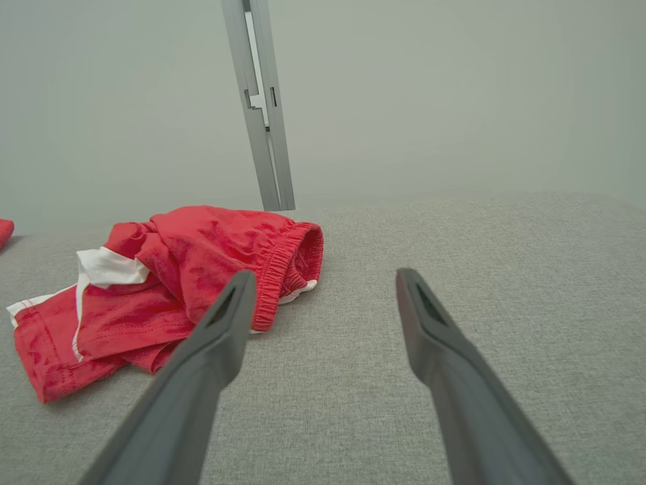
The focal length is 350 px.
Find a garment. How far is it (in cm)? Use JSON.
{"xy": [116, 320], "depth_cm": 24.5}
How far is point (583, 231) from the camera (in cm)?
36.6
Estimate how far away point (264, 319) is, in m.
0.255
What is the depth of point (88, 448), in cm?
20.8
